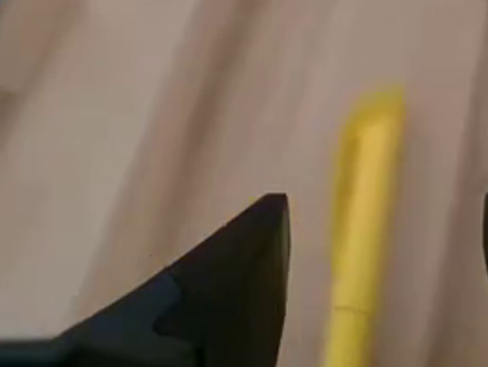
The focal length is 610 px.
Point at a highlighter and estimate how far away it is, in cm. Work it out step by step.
Pixel: (359, 268)
Opposite edges: (332, 266), (382, 272)
Size in pixels = sqrt((382 - 332)^2 + (272 - 266)^2) = 50 px
Actual size: about 1.3 cm
Distance from the camera = focal length * actual size / size in pixels = 610 * 1.3 / 50 = 15.9 cm
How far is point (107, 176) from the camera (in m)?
0.177
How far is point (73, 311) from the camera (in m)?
0.161
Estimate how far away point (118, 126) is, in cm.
18.3
